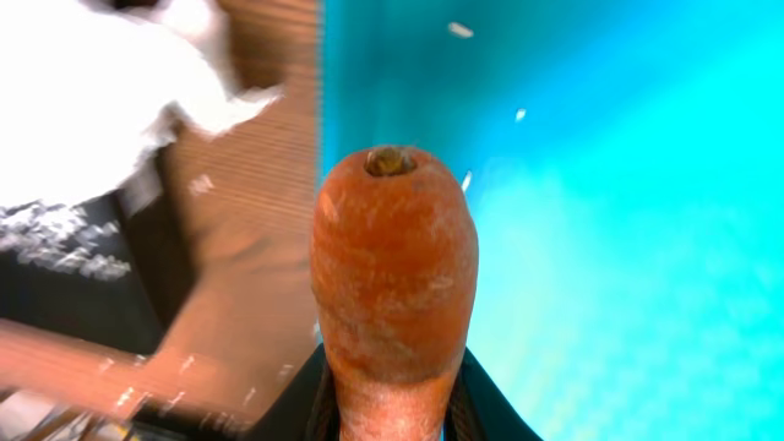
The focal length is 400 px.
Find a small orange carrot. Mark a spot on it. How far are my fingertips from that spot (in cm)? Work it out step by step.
Where the fingertips would meet: pixel (388, 362), depth ≈ 9.5 cm
Small orange carrot: pixel (392, 294), depth ≈ 6.3 cm
Ahead = object depth - fingertip depth = 6.3 - 9.5 = -3.2 cm
Right of the fingertips ≈ 0.1 cm
Down from the fingertips ≈ -2.2 cm
Straight-line distance = sqrt(ahead^2 + right^2 + down^2) = sqrt((-3.2)^2 + 0.1^2 + (-2.2)^2) = 3.9 cm
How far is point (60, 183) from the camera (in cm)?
11.9
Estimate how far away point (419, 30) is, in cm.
12.0
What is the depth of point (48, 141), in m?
0.11
